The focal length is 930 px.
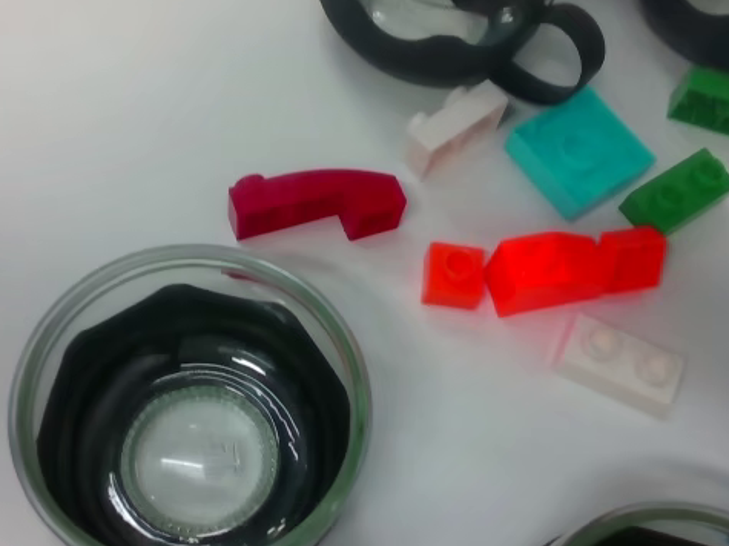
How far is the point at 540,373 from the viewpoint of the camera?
25.7 centimetres

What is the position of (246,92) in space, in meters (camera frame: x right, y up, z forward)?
(-0.036, 0.055, 0.284)

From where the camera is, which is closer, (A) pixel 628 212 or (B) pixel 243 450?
(B) pixel 243 450

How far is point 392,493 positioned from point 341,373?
0.04m

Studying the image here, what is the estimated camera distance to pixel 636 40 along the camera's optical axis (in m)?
0.31

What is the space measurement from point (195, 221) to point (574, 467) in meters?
0.12

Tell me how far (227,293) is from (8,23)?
122mm

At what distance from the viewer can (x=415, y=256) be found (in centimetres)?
26.7

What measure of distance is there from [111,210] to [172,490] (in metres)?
0.08

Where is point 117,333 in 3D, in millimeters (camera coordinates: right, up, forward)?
(-60, -15, 223)

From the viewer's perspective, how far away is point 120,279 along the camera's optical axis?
21.7cm

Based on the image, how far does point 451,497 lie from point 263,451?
0.05 metres

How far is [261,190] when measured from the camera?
0.833 ft

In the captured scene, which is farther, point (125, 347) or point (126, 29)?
point (126, 29)

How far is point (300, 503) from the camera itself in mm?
224

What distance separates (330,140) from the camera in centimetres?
28.1

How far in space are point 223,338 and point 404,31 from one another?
9.9cm

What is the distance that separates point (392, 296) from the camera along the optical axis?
261 mm

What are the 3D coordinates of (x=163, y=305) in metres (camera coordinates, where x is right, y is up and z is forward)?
(-0.050, -0.008, 0.228)

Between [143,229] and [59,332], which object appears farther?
[143,229]

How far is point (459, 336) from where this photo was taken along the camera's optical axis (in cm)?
25.8
